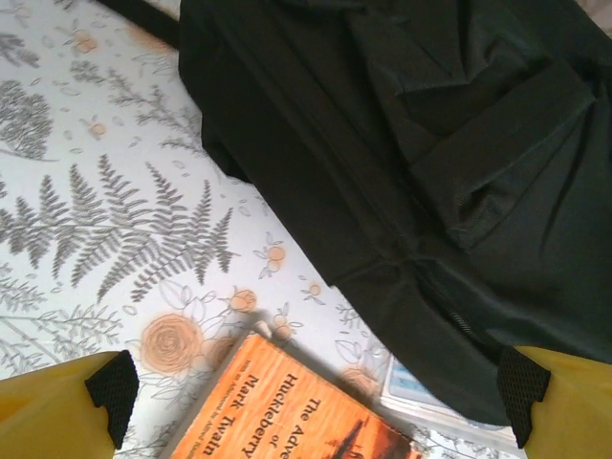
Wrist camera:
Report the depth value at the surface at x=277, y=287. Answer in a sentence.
The surface at x=277, y=287 appears at a camera distance of 11.4 inches.
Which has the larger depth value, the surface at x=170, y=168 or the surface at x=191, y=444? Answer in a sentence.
When the surface at x=170, y=168 and the surface at x=191, y=444 are compared by camera distance, the farther is the surface at x=170, y=168.
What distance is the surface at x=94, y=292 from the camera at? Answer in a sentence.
In this image, the depth of the surface at x=94, y=292 is roughly 9.7 inches.
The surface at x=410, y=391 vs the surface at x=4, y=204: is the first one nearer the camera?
No.
